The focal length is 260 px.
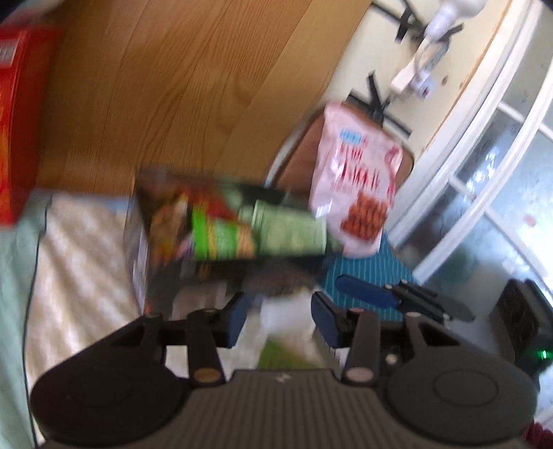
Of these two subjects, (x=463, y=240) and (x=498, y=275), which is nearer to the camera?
(x=498, y=275)

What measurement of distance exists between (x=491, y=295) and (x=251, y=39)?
68.2 cm

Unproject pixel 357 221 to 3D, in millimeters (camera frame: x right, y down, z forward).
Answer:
(129, -5, 396)

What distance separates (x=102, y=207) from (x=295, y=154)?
299 mm

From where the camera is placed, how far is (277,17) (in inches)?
9.41

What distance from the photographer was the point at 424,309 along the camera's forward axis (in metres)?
0.18

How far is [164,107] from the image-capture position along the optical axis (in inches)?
10.82

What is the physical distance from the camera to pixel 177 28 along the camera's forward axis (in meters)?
0.21

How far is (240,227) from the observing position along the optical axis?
237 millimetres

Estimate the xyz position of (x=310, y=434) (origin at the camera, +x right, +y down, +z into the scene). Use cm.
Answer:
(0.7, 4.2, 3.8)

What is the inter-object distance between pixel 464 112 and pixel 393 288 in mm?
599

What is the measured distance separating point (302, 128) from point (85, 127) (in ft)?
1.03

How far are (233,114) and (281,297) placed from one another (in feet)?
0.79

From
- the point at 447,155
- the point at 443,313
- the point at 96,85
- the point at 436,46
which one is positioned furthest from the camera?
the point at 447,155

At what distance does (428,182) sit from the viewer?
0.61 metres

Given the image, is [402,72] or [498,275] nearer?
[402,72]

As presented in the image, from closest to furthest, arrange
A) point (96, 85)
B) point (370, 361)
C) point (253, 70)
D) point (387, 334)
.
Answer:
1. point (370, 361)
2. point (387, 334)
3. point (96, 85)
4. point (253, 70)

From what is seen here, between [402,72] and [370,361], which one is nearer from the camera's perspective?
[370,361]

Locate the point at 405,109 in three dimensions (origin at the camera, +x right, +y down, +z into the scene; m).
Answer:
(0.271, -0.248, 0.462)

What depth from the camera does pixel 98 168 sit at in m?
0.28

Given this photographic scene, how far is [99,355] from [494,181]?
68.8cm

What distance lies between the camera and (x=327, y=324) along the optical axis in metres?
0.11

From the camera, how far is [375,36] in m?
0.32
